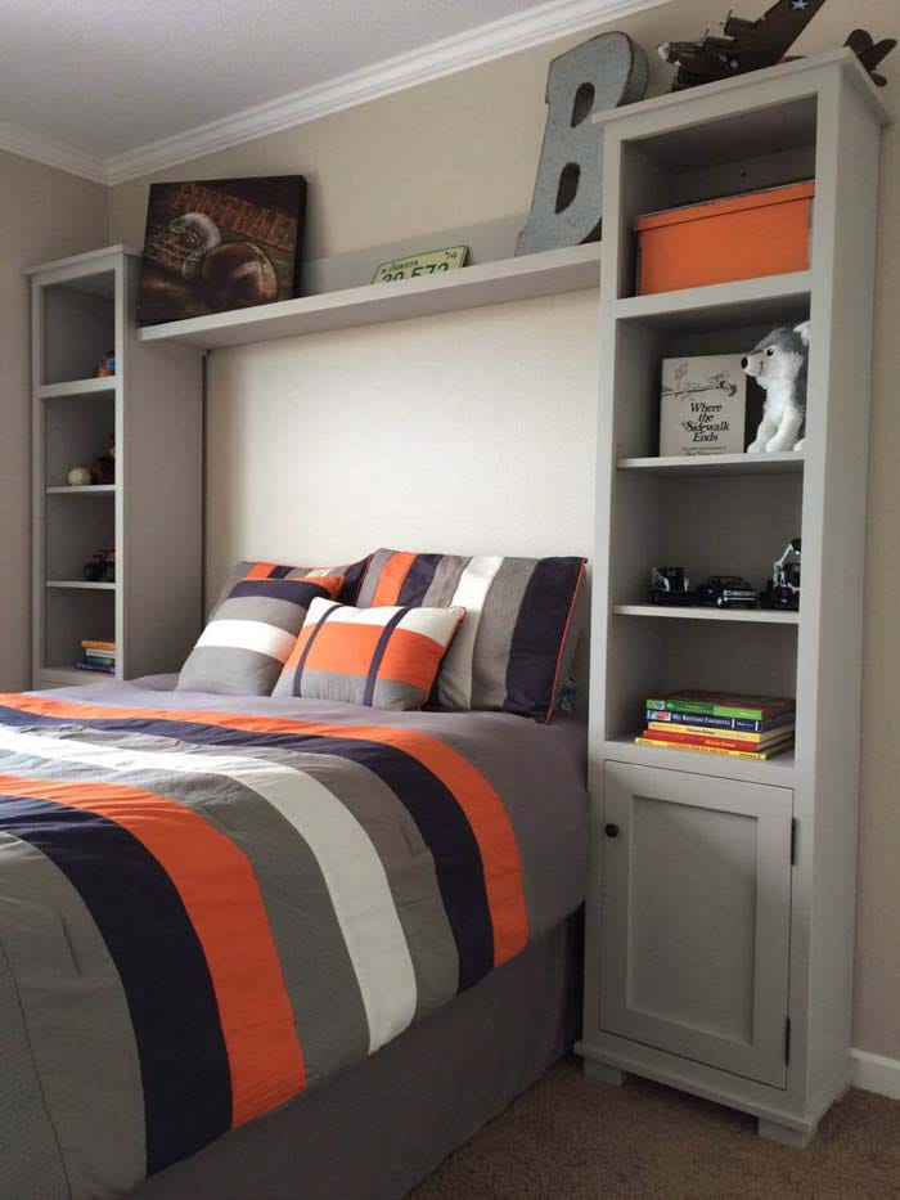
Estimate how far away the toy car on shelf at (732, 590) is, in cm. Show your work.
Opposite edges: (697, 592), (758, 594)
True span ≈ 12.7 cm
Span in the image = √((758 - 697)² + (594 - 592)²) = 61 px
Focal length ≈ 1030 px
Distance = focal length × true span / span in the image = 1030 × 12.7 / 61 = 214.4 cm
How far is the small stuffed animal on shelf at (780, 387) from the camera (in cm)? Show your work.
Opposite edges: (775, 329), (775, 453)
True span ≈ 24.7 cm
Span in the image = 453 - 329 = 124 px
Distance = focal length × true span / span in the image = 1030 × 24.7 / 124 = 205.2 cm
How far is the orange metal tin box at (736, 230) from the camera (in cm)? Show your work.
Opposite edges: (637, 252), (811, 225)
True span ≈ 35.5 cm
Span in the image = √((811 - 637)² + (252 - 225)²) = 176 px
Distance = focal length × true span / span in the image = 1030 × 35.5 / 176 = 207.8 cm
